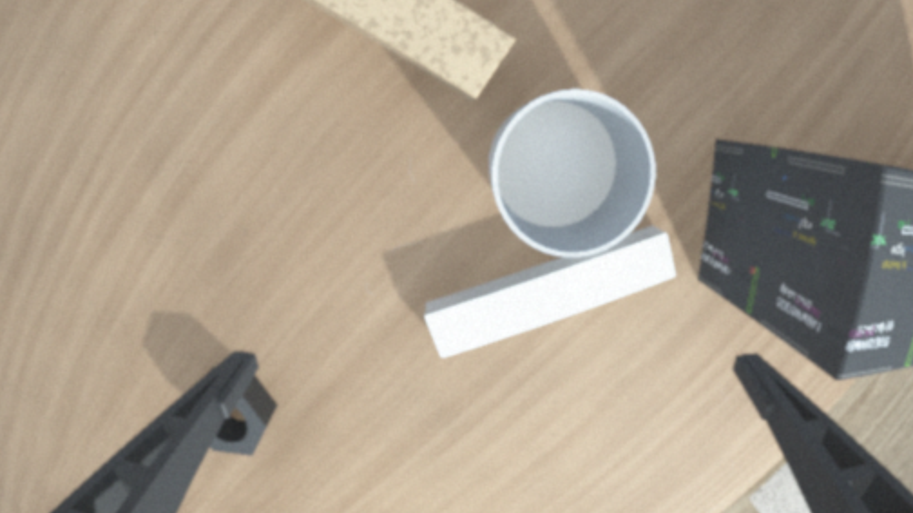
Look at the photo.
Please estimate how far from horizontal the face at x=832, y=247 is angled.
90°

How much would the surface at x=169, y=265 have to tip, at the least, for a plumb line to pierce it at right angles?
0°

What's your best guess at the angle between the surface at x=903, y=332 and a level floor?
0°

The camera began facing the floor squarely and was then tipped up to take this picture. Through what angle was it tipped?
16°

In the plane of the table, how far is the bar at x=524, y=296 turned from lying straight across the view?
19°

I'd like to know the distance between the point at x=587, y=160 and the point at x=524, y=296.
5.2 cm

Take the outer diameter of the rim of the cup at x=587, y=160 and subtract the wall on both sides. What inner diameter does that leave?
4.6 cm

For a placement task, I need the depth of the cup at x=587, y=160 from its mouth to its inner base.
2.9 cm

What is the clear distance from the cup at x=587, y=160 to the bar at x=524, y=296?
1.1 cm

